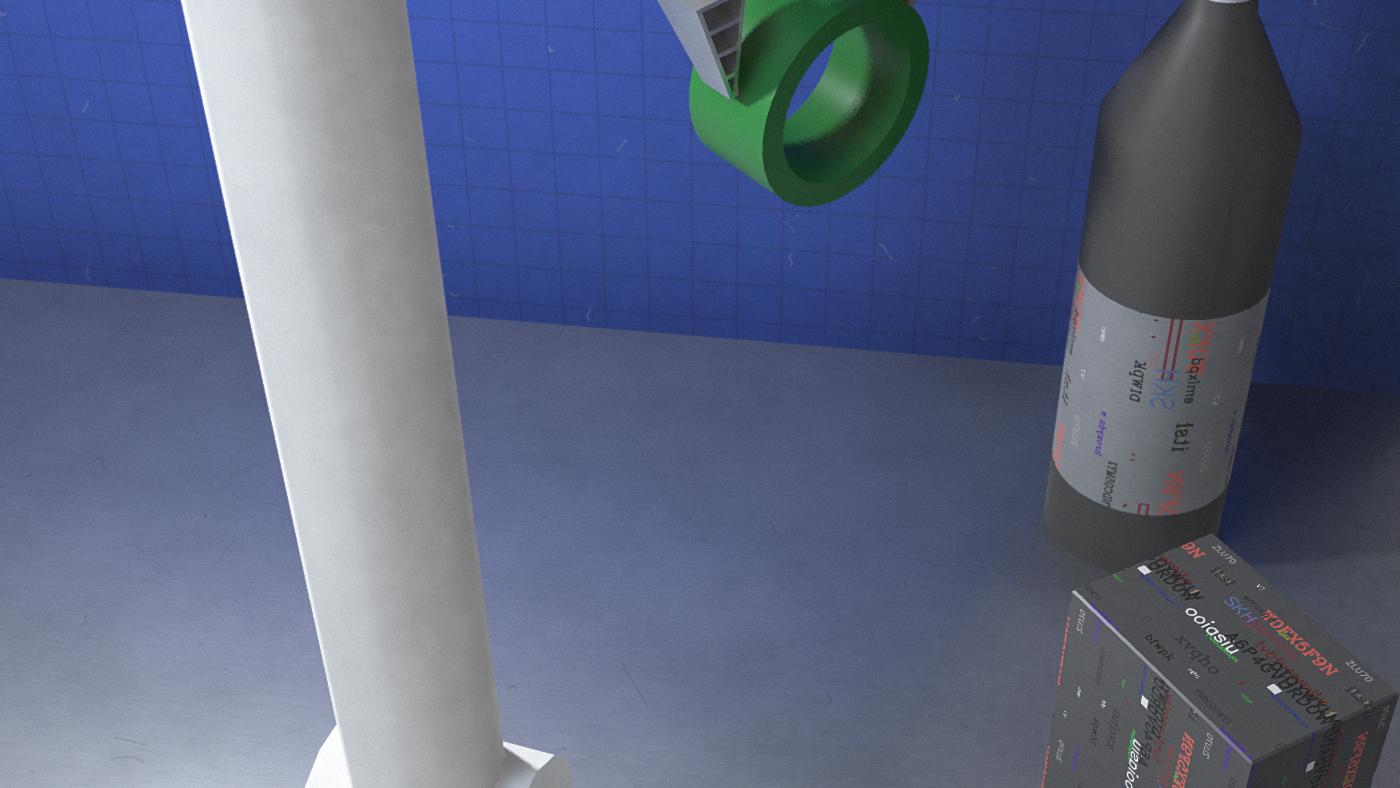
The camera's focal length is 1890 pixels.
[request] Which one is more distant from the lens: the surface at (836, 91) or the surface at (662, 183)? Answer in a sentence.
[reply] Comparing the surface at (836, 91) with the surface at (662, 183), the object at greater depth is the surface at (662, 183).
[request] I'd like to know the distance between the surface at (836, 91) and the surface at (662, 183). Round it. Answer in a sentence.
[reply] Between the surface at (836, 91) and the surface at (662, 183), the distance is 25 cm.
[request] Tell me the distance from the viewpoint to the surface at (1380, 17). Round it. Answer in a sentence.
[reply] The estimated depth of the surface at (1380, 17) from the camera is 98 cm.
